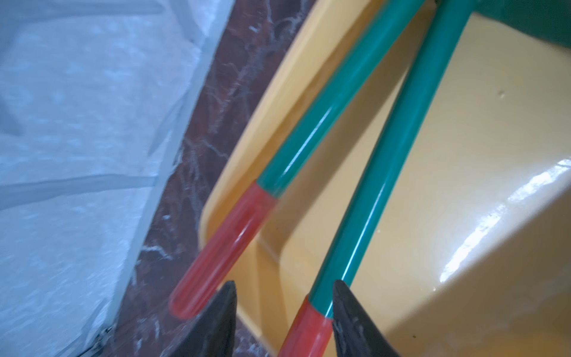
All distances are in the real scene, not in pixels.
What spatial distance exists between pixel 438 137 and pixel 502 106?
0.04 m

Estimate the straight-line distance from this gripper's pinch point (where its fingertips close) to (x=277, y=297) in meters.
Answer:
0.11

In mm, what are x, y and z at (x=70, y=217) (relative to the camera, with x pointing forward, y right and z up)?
(244, -262, -46)

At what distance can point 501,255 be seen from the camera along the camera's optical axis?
153mm

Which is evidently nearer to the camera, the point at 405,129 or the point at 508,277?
the point at 405,129

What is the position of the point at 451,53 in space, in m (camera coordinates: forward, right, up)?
(0.132, 0.111, 0.077)

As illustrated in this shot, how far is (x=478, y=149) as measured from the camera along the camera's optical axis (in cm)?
15.3

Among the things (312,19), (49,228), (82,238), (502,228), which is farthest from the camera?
(82,238)

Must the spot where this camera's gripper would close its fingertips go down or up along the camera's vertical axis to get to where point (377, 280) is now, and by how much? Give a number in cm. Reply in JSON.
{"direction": "down", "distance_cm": 3.9}

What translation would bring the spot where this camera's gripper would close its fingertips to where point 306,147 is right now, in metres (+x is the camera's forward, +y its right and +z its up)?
(0.043, 0.015, 0.070)

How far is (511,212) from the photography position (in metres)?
0.15

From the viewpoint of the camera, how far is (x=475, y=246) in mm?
158

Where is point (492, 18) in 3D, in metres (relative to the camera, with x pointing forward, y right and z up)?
(0.144, 0.150, 0.107)

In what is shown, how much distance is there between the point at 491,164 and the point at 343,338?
167 millimetres

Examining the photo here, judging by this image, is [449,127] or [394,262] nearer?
[449,127]

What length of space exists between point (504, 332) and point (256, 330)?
18.9cm

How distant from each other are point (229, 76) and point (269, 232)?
0.17 m

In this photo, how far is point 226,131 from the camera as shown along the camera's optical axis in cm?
23.9

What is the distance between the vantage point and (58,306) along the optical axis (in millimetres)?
297

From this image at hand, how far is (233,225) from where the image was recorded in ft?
0.46

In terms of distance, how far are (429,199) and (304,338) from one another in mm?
139

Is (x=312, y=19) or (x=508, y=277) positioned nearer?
(x=312, y=19)

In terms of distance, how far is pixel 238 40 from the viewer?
0.22 m

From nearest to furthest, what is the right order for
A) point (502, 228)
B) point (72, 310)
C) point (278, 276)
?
point (502, 228)
point (278, 276)
point (72, 310)

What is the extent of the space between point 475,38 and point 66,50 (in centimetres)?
32.8

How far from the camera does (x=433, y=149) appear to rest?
16.2 cm

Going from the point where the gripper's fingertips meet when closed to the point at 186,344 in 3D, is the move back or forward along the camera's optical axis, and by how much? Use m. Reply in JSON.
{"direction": "back", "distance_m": 0.033}
